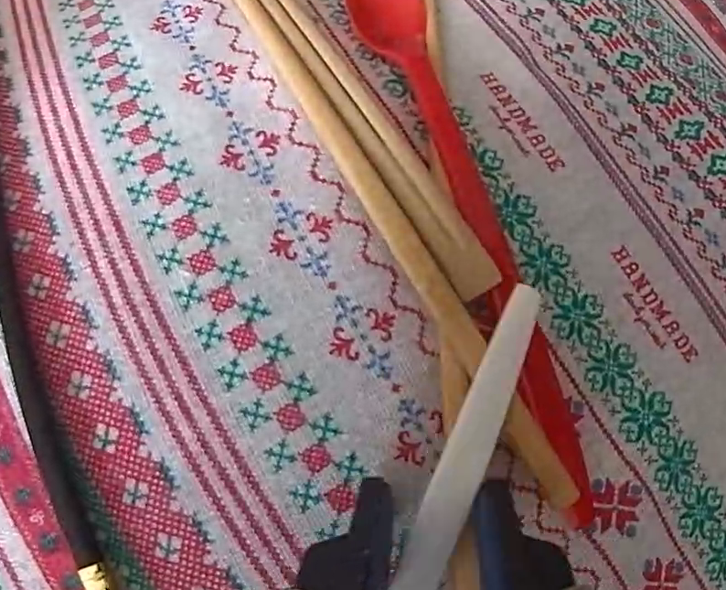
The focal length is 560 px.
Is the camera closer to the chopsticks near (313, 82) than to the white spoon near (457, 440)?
No.
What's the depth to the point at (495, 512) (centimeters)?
10 centimeters.
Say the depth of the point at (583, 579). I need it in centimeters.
12 centimeters.
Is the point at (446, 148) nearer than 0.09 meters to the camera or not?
No.
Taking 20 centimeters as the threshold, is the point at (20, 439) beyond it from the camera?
No.
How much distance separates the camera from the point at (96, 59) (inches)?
6 inches.
